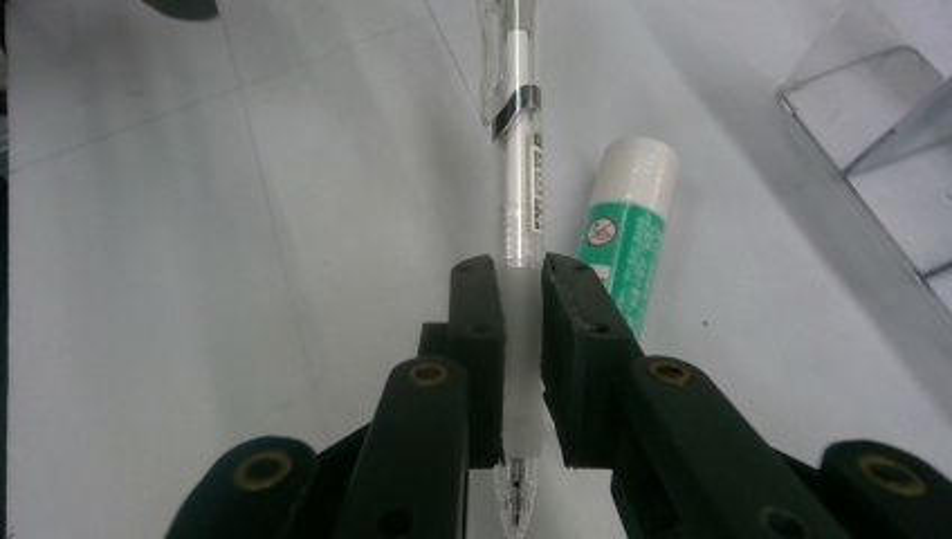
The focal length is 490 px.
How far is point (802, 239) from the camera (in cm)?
16.6
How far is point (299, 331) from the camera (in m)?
0.174
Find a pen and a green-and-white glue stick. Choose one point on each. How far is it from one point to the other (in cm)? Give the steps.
Pen: pixel (510, 88), depth ≈ 9.5 cm
Green-and-white glue stick: pixel (620, 245), depth ≈ 14.5 cm
Gap in the image plane ≈ 4.6 cm
Depth gap = 14.5 − 9.5 = 5.0 cm
Straight-line distance = √(gap in the image plane² + depth gap²) = √(4.6² + 5.0²) = 6.8 cm
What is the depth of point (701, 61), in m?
0.195
